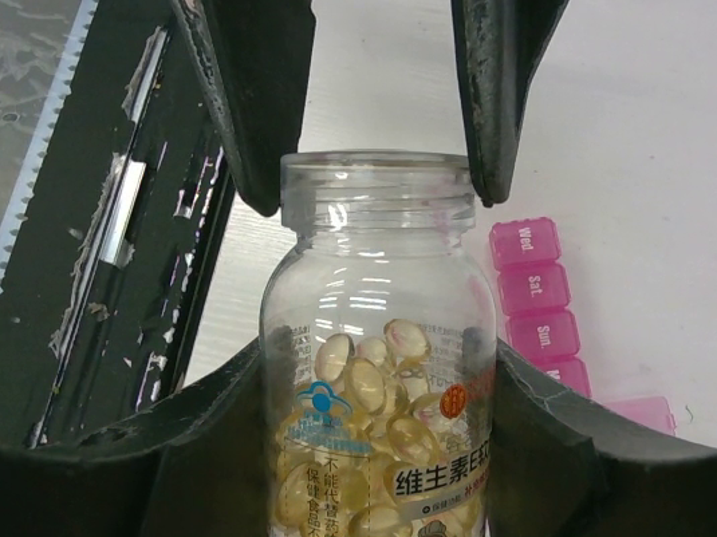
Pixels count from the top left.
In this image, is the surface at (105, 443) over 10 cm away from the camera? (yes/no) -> no
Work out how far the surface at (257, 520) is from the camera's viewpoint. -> around 10.9 cm
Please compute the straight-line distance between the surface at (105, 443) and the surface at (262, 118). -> around 7.1 cm
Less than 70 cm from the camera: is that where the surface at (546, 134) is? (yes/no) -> yes
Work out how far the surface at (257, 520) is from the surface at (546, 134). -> around 31.6 cm
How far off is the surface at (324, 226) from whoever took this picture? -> around 9.4 cm
